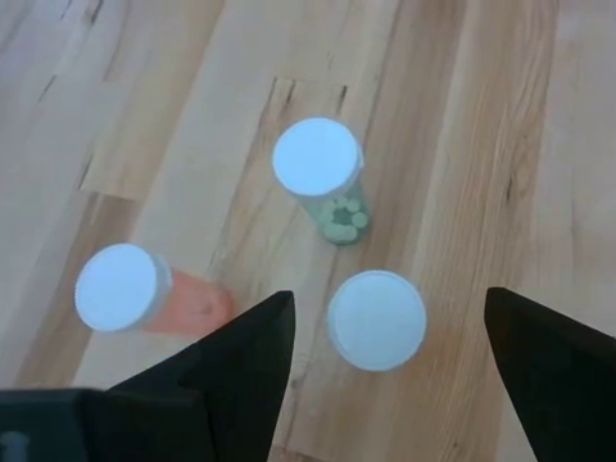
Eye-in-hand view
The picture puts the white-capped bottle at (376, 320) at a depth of 10.8 cm.
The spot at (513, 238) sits 16.4 cm from the camera.
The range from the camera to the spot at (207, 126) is 21.6 cm.
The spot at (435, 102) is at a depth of 19.1 cm.
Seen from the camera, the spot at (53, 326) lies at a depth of 20.0 cm.
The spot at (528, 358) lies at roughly 7.9 cm from the camera.
